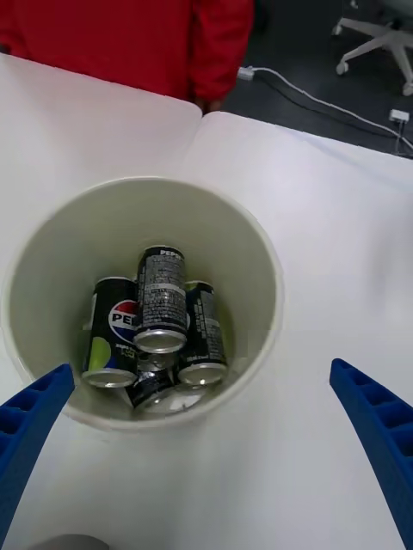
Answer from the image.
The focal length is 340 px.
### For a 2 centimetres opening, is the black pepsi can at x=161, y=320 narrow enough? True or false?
False

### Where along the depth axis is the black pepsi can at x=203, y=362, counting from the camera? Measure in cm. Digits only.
32.6

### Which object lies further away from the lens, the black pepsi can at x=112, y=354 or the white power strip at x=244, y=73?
white power strip

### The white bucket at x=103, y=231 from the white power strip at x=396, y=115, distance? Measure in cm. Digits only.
223.4

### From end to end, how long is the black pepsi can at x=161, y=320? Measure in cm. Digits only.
11.4

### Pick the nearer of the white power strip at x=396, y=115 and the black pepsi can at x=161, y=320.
black pepsi can

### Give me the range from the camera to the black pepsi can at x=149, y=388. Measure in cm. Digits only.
35.0

